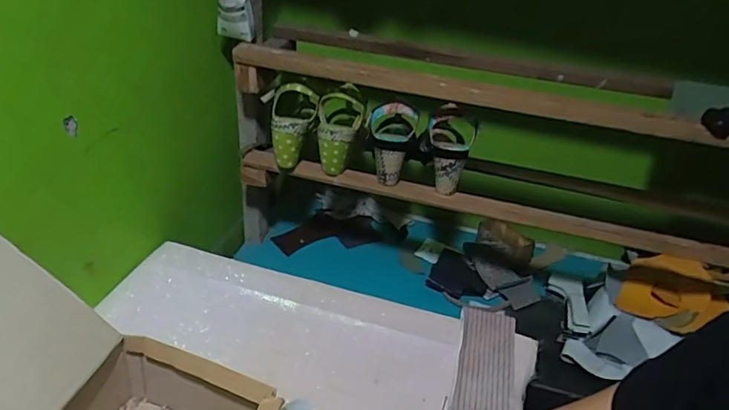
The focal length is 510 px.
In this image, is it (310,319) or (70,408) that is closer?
(70,408)

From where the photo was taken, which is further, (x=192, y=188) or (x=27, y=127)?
(x=192, y=188)

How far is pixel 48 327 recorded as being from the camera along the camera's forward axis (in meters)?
0.515

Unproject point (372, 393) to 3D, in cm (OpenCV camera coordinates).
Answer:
(1.0, 25.1, 67.5)

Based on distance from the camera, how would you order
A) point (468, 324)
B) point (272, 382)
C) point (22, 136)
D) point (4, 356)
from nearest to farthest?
1. point (4, 356)
2. point (22, 136)
3. point (272, 382)
4. point (468, 324)

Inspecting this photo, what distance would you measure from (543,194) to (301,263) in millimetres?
525

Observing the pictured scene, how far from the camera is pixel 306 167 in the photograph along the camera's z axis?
90.1 cm

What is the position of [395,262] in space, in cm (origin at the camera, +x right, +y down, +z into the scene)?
(6.8, 12.7, 112.2)

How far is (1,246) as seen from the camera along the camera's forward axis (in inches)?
20.22

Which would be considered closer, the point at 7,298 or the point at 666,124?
the point at 7,298

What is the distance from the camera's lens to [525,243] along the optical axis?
115.7cm

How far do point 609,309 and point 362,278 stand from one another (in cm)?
49.3

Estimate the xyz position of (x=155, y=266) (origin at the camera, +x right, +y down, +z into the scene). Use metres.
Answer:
(-0.333, 0.098, 0.807)

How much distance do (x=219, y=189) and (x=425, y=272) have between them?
1.554 feet

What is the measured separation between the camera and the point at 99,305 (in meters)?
0.728

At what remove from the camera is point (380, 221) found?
1234 millimetres

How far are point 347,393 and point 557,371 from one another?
400 mm

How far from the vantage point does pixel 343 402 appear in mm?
667

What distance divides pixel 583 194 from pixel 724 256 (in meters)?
0.256

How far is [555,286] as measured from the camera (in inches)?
40.94

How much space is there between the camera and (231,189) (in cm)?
108.8

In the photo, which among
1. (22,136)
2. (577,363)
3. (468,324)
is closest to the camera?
(22,136)

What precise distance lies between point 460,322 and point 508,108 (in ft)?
1.083
